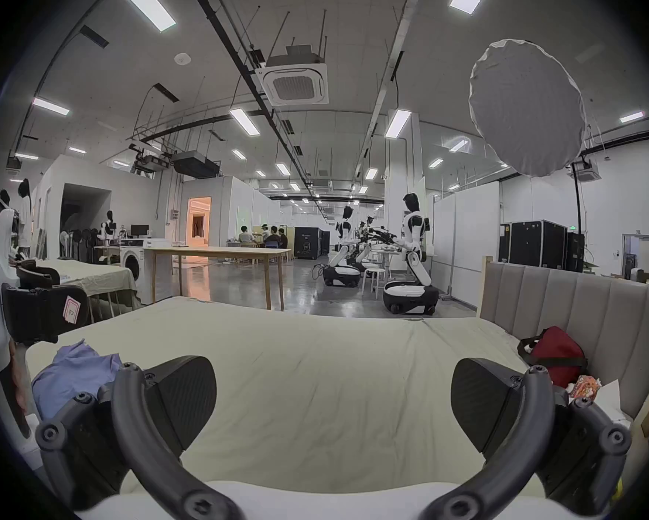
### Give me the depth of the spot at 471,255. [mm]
2544 millimeters

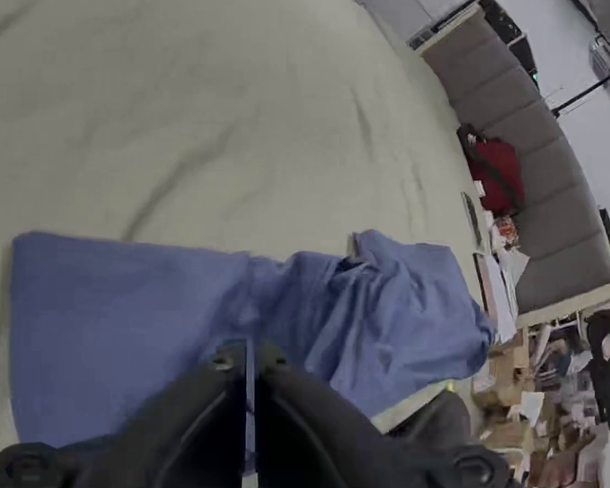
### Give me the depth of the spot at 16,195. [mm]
112 millimeters

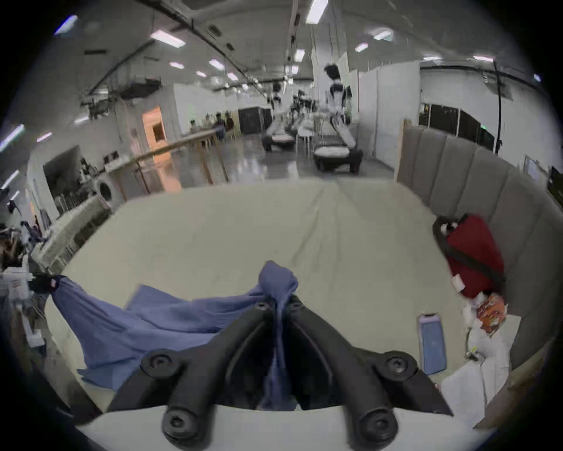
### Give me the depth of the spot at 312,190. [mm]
791 millimeters

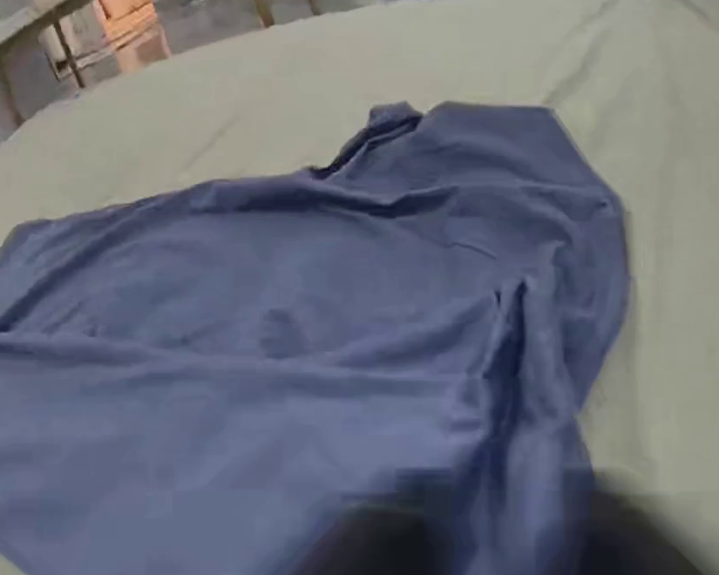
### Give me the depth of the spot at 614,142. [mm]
307 millimeters

